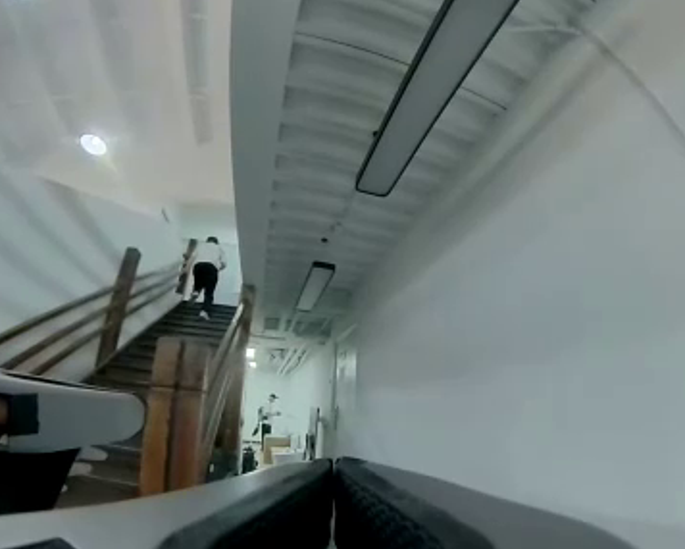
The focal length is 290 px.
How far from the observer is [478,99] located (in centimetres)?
147.3

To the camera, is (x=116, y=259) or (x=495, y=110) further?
(x=116, y=259)

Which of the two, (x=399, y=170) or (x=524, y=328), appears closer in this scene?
(x=524, y=328)

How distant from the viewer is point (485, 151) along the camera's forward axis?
1630 mm

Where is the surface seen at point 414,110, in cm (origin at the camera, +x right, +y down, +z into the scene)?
(31.4, -72.3, 118.1)

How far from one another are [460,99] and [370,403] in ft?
8.814

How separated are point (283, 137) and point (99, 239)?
2.307 metres

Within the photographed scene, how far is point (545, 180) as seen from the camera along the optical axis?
1.164m

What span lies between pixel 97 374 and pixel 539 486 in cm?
364.7

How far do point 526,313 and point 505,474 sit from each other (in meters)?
0.743

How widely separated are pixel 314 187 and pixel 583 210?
1781mm

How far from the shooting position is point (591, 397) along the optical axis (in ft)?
2.482

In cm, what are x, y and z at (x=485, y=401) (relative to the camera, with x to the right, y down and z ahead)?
(72.9, 62.2, 126.7)

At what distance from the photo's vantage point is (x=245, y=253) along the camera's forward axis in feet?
8.916

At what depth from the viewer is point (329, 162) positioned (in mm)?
2002

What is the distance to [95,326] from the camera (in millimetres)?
2408

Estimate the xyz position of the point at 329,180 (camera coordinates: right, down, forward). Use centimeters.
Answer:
(-9.3, -71.9, 215.7)

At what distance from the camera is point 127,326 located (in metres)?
3.044

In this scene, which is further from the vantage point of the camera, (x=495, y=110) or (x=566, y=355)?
(x=495, y=110)

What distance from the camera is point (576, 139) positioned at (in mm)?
999

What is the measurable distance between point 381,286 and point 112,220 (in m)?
3.089

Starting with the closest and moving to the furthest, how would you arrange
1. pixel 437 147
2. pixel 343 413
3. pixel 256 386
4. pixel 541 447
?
1. pixel 541 447
2. pixel 437 147
3. pixel 343 413
4. pixel 256 386

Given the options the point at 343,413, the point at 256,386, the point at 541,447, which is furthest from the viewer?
the point at 256,386
